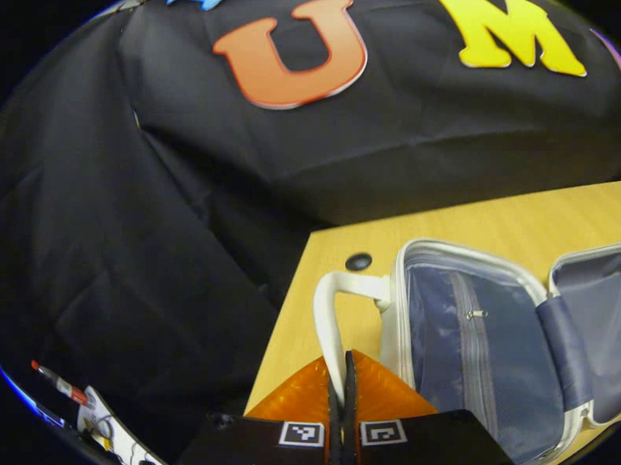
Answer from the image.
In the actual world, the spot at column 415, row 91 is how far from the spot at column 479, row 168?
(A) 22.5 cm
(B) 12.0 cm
(A) 22.5 cm
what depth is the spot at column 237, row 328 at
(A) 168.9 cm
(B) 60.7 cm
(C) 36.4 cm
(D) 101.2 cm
(B) 60.7 cm
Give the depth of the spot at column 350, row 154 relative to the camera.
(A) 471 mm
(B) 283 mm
(A) 471 mm
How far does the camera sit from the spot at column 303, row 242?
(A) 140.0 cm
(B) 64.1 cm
(B) 64.1 cm
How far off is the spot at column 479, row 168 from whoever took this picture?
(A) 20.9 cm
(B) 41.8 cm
(B) 41.8 cm
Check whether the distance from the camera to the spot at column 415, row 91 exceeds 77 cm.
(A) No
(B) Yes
(A) No
